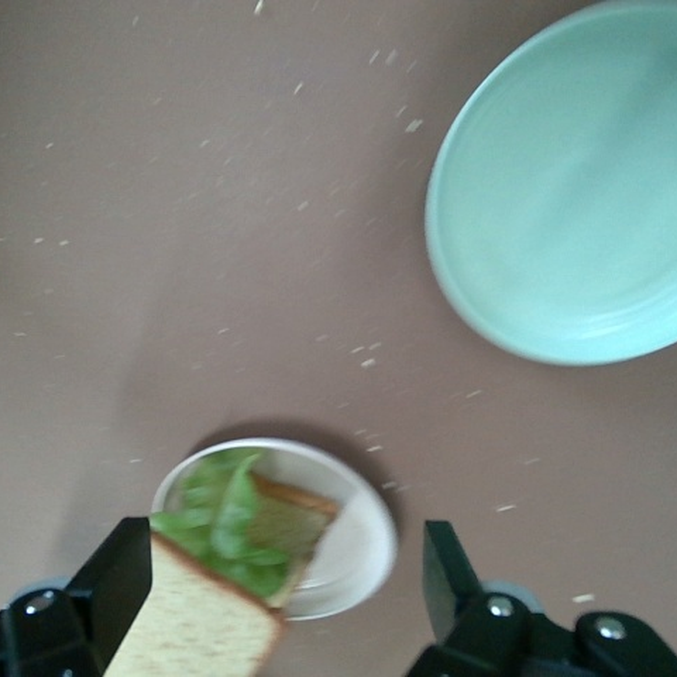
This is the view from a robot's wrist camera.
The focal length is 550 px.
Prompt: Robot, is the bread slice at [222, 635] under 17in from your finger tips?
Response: yes

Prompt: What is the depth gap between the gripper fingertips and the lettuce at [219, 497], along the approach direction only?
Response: About 25.5cm along the axis.

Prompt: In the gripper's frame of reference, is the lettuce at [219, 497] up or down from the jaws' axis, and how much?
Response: Move the gripper 9.3cm down.

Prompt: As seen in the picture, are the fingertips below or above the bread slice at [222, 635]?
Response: In the picture, the fingertips are above the bread slice at [222, 635].

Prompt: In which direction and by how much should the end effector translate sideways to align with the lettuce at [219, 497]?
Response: Approximately 7.2cm to the left.

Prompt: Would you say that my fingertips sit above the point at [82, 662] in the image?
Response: Yes.

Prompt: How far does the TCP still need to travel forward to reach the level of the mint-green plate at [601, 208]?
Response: Roughly 17.1cm ahead of the tips.

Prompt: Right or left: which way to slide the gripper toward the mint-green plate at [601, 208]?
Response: My answer: right.

